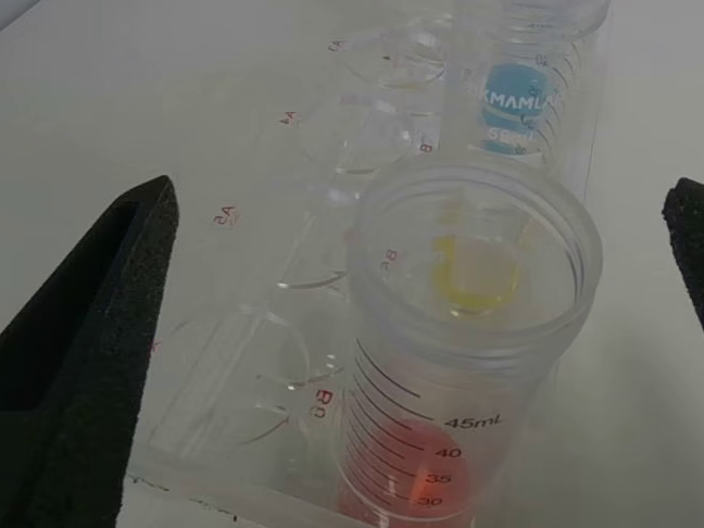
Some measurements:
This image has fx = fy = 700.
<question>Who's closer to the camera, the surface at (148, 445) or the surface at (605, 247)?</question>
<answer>surface at (148, 445)</answer>
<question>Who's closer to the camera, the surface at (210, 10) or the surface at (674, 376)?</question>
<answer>surface at (674, 376)</answer>
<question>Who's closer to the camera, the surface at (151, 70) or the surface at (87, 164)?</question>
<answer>surface at (87, 164)</answer>
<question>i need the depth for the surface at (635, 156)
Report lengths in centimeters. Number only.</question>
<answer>29.2</answer>
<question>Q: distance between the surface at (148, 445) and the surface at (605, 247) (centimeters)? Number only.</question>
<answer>17.2</answer>
